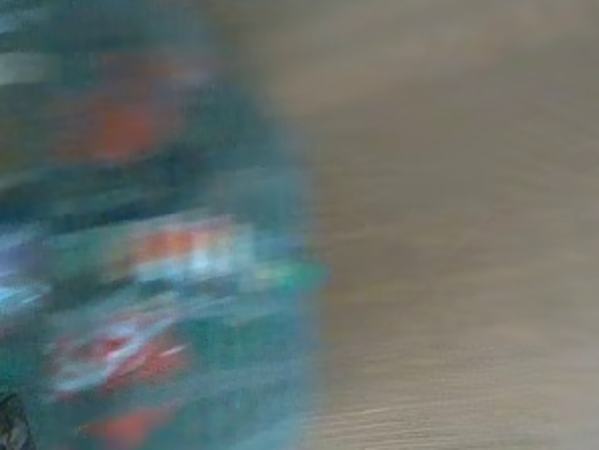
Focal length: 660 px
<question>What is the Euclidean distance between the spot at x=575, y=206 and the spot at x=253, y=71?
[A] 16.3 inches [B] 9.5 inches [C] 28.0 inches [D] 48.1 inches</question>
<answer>[B]</answer>
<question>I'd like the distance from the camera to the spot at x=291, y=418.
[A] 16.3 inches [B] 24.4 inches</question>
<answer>[A]</answer>
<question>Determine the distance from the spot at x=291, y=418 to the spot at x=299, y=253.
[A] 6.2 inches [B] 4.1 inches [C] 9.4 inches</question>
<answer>[B]</answer>
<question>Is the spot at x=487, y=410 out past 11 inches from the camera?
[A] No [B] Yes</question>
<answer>[B]</answer>
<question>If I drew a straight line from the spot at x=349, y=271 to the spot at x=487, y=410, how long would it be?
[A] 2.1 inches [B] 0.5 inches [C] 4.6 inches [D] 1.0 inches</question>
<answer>[C]</answer>
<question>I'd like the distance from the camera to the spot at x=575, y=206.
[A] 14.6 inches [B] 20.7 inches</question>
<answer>[A]</answer>
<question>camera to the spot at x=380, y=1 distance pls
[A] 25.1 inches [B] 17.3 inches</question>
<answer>[B]</answer>
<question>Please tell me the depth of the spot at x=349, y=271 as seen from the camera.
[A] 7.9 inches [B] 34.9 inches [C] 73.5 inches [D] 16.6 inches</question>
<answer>[D]</answer>
